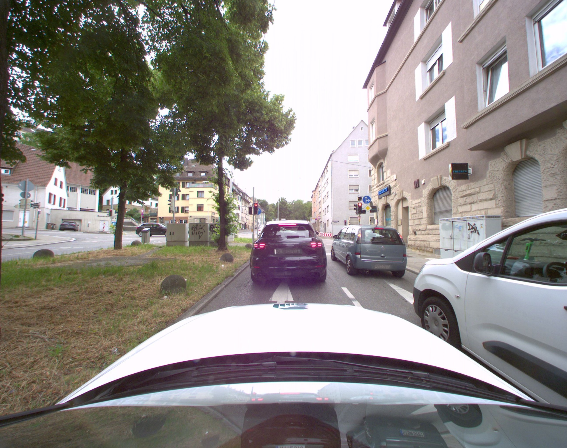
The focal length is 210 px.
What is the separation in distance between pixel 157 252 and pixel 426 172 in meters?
13.4

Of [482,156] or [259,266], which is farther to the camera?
[482,156]

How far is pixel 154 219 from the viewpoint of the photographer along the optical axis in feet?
174

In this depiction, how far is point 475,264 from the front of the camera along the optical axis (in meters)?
2.22

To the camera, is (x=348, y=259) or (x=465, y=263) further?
(x=348, y=259)

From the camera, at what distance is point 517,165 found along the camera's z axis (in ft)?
21.7

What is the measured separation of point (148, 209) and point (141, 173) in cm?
6683

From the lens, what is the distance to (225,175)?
402 inches

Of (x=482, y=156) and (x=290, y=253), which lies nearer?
(x=290, y=253)

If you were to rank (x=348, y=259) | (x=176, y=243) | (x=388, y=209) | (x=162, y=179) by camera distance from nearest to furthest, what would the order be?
(x=348, y=259) → (x=162, y=179) → (x=176, y=243) → (x=388, y=209)

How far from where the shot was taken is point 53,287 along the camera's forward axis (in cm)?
396

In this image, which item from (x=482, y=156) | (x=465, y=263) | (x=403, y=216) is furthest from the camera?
(x=403, y=216)

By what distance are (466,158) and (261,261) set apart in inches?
350

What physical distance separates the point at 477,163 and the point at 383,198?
302 inches

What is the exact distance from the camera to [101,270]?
5.13 metres

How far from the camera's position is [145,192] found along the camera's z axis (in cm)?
920

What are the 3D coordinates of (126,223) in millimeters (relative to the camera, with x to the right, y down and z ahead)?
(-33104, 210, 43739)

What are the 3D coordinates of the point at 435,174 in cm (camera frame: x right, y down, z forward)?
(701, -225, 1006)

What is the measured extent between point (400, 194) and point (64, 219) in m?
47.8

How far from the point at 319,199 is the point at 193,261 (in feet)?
159

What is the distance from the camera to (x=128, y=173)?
9.52m

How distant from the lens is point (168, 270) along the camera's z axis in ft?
19.0

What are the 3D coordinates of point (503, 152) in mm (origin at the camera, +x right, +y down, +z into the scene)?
(6920, -2219, 6798)
